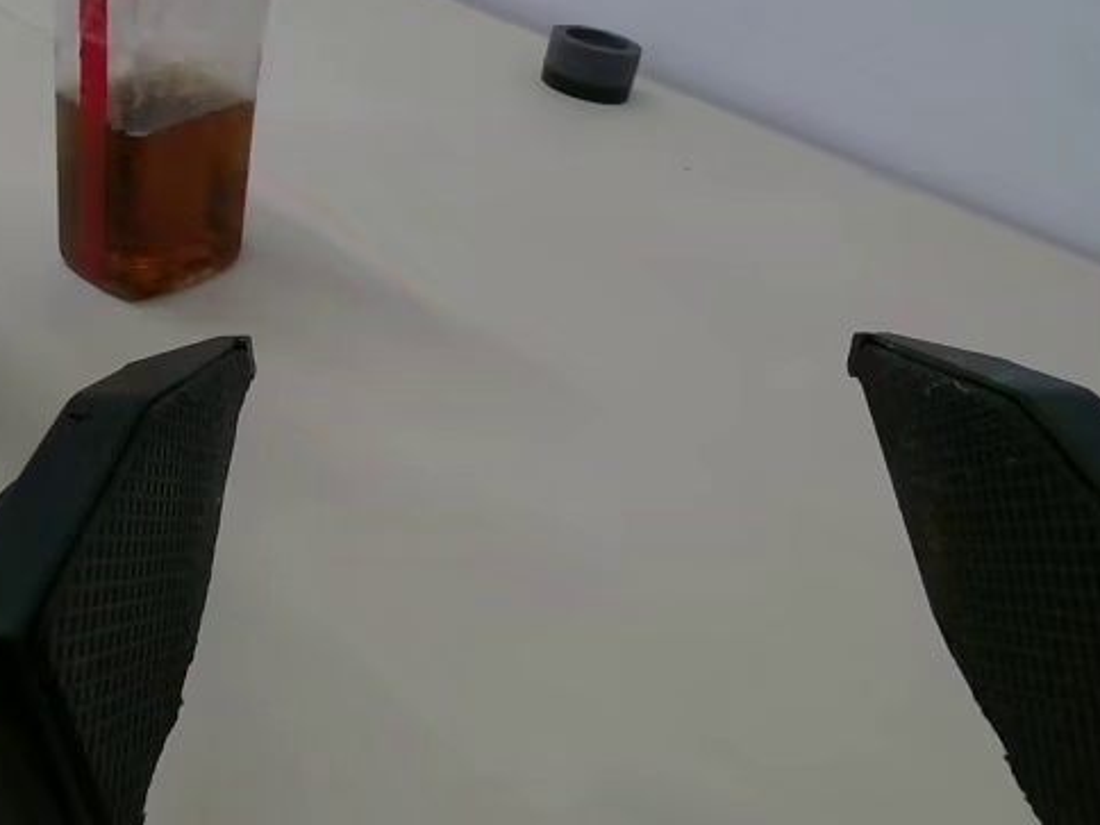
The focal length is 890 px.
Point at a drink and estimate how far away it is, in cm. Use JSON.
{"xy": [164, 232], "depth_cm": 28.7}
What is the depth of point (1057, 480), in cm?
6.8
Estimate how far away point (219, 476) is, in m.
0.089
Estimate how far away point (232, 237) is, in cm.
31.5
